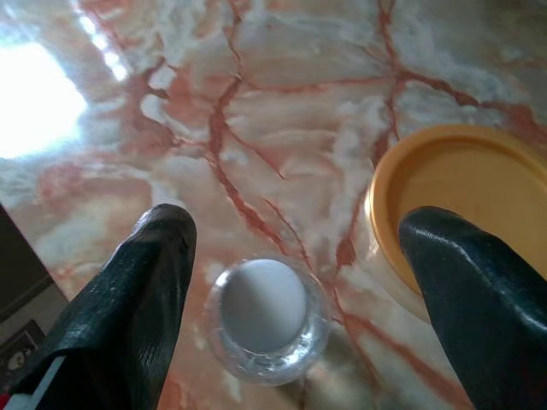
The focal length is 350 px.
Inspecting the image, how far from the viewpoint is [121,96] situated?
0.33 meters

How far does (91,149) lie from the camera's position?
30.3cm

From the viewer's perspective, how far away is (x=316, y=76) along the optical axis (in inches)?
13.17

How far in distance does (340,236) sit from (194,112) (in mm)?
173

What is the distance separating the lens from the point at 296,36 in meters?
0.36

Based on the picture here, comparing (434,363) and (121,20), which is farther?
(121,20)

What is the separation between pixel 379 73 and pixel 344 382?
0.886 feet

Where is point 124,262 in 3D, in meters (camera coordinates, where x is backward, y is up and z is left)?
(-0.068, -0.012, 0.030)

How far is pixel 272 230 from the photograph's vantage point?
0.872 ft

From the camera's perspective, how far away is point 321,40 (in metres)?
0.36

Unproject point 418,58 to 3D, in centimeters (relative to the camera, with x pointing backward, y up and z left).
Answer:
(-34.3, 14.4, -13.8)

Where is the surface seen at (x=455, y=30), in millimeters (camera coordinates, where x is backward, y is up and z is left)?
(-361, 181, -183)

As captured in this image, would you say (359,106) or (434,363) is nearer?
(434,363)

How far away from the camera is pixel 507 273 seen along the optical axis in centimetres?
6.5

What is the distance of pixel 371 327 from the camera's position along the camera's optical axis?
0.23 m

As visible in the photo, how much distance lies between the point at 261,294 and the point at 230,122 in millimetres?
231

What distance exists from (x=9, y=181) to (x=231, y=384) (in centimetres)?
24.8

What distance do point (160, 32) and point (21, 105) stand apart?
15.3 cm

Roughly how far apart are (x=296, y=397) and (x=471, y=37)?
0.37 metres

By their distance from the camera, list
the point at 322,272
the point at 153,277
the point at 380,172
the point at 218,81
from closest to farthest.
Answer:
the point at 153,277, the point at 380,172, the point at 322,272, the point at 218,81

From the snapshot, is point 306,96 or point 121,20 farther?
point 121,20

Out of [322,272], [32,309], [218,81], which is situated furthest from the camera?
[32,309]

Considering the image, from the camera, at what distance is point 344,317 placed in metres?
0.24
